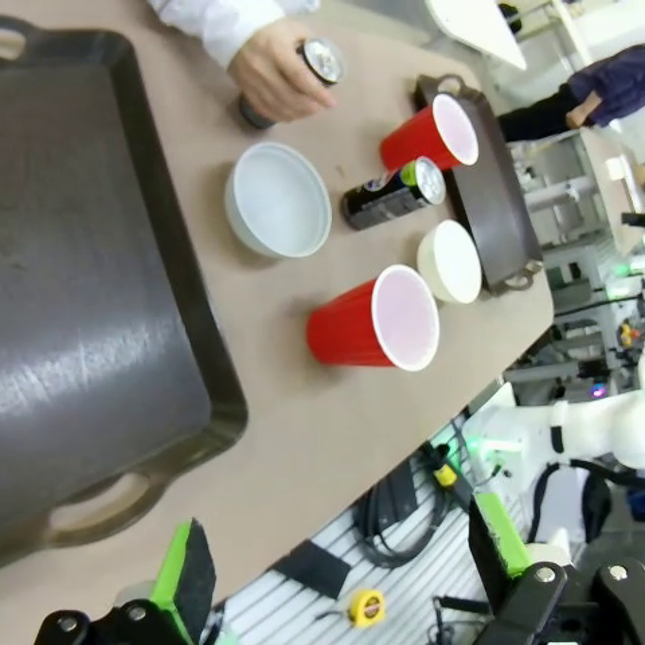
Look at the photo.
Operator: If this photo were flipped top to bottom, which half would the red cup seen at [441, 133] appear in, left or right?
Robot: right
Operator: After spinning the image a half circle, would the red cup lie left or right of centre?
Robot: left
